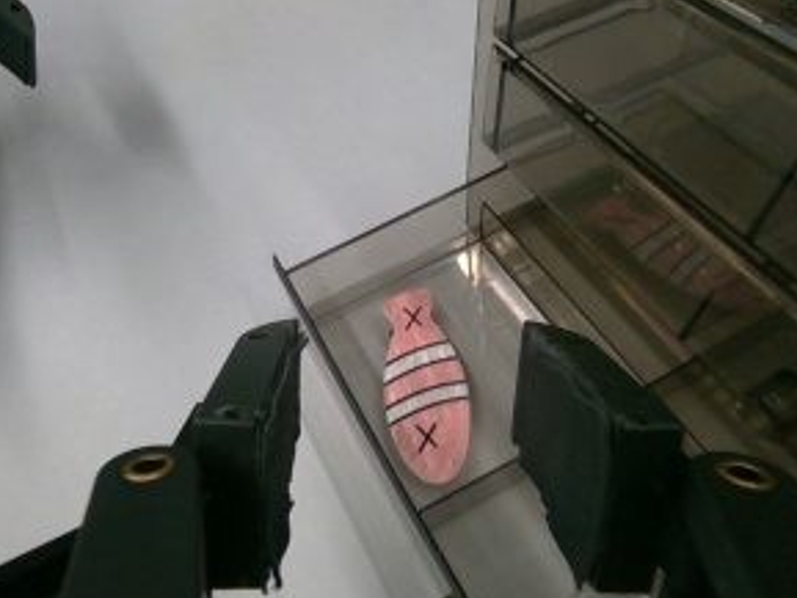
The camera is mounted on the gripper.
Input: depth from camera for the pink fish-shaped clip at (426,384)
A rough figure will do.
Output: 17 cm
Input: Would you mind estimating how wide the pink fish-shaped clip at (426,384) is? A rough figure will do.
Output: 2 cm
